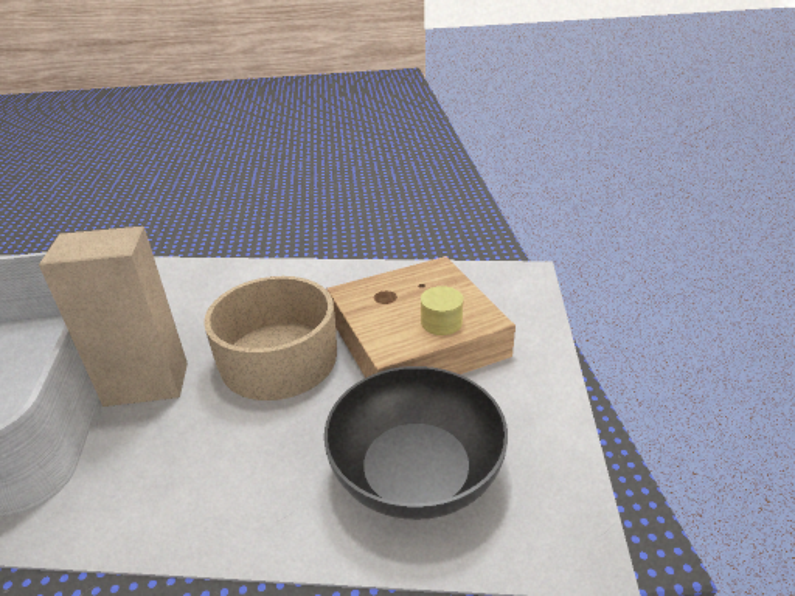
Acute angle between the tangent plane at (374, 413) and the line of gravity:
43 deg
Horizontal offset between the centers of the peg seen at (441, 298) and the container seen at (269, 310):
11.3cm
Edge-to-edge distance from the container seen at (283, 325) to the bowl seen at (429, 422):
4.3cm
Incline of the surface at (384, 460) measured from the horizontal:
0 deg
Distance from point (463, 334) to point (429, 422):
6.4cm
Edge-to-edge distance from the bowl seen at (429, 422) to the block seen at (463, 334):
0.9cm
